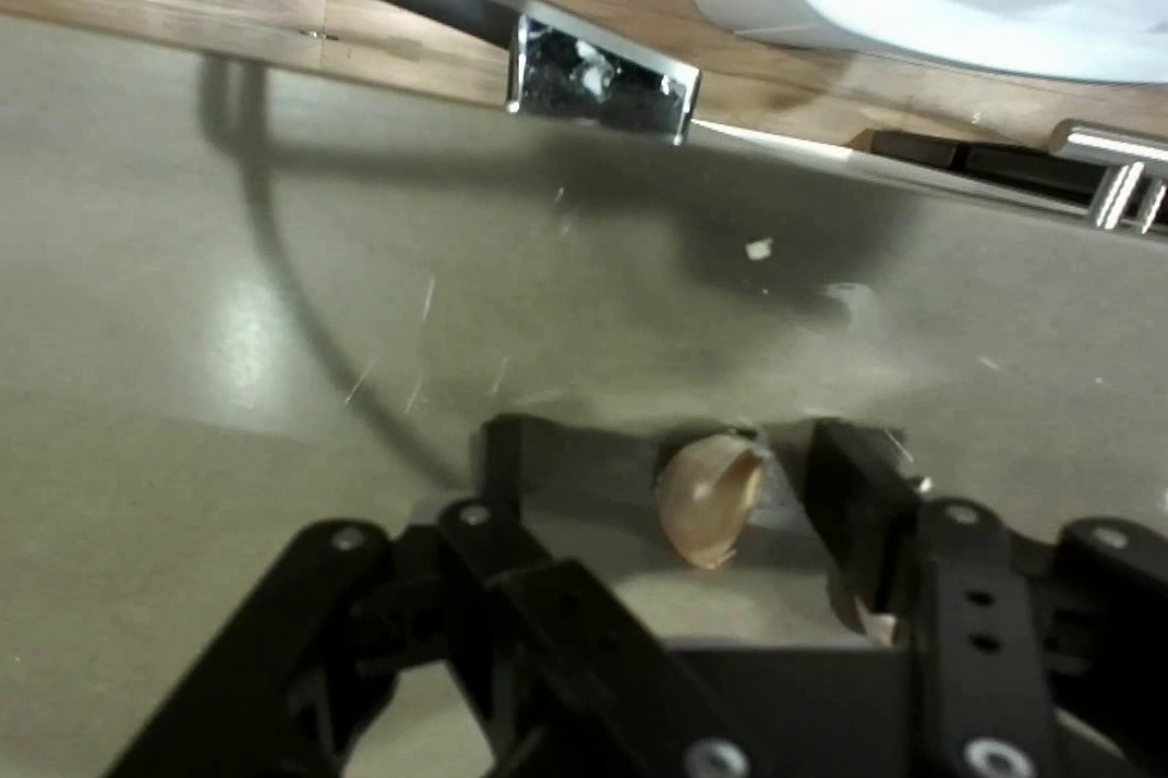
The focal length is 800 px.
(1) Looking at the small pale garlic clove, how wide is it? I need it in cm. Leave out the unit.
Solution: 2
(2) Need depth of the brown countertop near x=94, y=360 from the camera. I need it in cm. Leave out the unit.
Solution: 17
